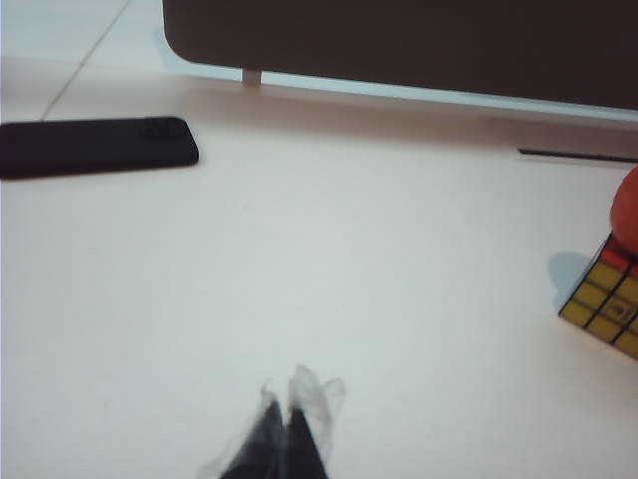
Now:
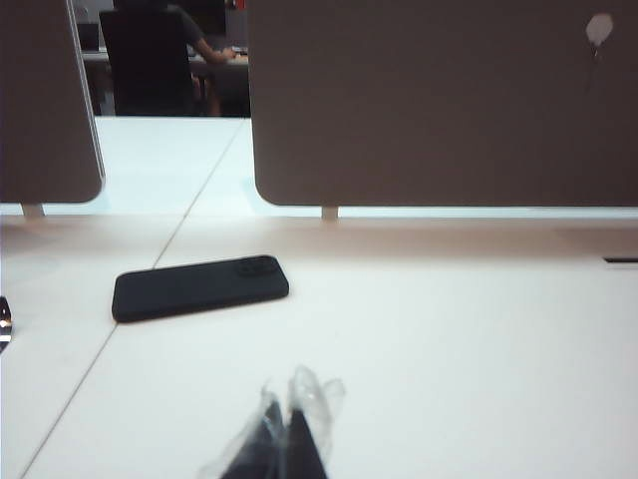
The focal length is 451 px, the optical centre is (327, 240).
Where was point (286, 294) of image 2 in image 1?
[196, 161]
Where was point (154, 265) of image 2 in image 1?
[42, 117]
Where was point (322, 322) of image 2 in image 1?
[233, 192]
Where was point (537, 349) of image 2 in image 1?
[437, 227]
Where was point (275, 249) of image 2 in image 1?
[186, 111]
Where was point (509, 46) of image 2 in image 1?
out of view
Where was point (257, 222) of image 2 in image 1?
[167, 79]
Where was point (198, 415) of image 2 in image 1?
[93, 275]
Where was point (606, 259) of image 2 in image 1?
[521, 150]
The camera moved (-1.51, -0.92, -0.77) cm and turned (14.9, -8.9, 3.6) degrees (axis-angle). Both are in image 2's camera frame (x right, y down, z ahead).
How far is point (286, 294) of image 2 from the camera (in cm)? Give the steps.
In image 1: (196, 161)
Lens distortion: small
With the camera's turn undone = (196, 161) rotated by (-14.9, 8.9, -3.6) degrees = (270, 286)
Parallax in x = 270 - 286 = -16 px
Pixels from centre = 270 - 327 = -57 px
Depth = (focal length * move right - pixels from centre * move ahead) / parallax = (451 * (-1.51) - (-57) * (-0.77)) / (-16) = (-681.01 - 43.89) / (-16) = -724.9 / (-16) = 45.3 cm
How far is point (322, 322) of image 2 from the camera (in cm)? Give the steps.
In image 1: (233, 192)
Lens distortion: small
With the camera's turn undone = (233, 192) rotated by (-14.9, 8.9, -3.6) degrees = (305, 314)
Parallax in x = 305 - 322 = -17 px
Pixels from centre = 305 - 327 = -22 px
Depth = (focal length * move right - pixels from centre * move ahead) / parallax = (451 * (-1.51) - (-22) * (-0.77)) / (-17) = (-681.01 - 16.94) / (-17) = -697.95 / (-17) = 41.1 cm
